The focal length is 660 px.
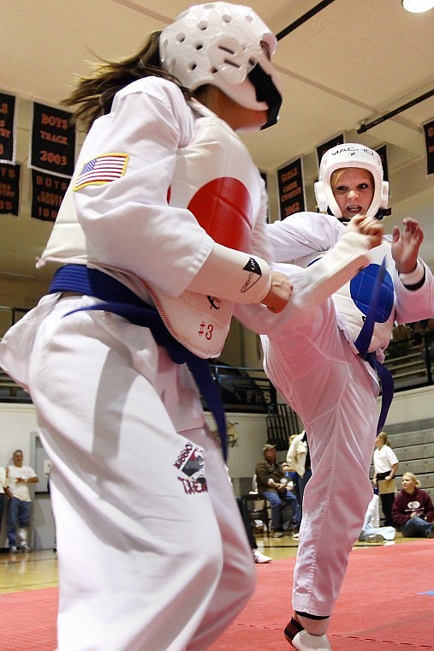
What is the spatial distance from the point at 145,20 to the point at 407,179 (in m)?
5.87

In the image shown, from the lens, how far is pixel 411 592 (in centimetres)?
375

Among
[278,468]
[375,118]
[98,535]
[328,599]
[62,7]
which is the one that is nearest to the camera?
[98,535]

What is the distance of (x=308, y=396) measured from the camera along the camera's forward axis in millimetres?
2490

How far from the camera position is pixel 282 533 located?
1213 centimetres

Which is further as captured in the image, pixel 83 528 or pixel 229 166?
pixel 229 166

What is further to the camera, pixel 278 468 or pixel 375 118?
pixel 278 468

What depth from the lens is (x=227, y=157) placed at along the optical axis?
1.64 metres

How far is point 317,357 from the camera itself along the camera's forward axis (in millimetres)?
2416

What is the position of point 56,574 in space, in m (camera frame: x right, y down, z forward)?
(-1.62, 2.51, 6.66)

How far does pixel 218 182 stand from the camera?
1617 mm

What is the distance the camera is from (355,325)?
2561mm

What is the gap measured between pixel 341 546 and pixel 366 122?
329 inches

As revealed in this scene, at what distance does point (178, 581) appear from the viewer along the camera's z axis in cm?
115

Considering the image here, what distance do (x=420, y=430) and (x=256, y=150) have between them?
21.8 feet

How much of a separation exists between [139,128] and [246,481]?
1428cm

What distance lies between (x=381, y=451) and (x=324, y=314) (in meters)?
8.78

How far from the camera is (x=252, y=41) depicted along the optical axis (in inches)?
70.9

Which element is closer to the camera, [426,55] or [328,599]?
[328,599]

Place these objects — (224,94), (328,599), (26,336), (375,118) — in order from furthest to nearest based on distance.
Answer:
1. (375,118)
2. (328,599)
3. (224,94)
4. (26,336)

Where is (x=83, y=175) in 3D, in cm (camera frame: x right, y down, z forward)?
(-29, -33, 143)

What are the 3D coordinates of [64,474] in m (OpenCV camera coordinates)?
(-0.30, 0.29, 1.28)

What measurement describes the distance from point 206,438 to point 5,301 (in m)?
17.3
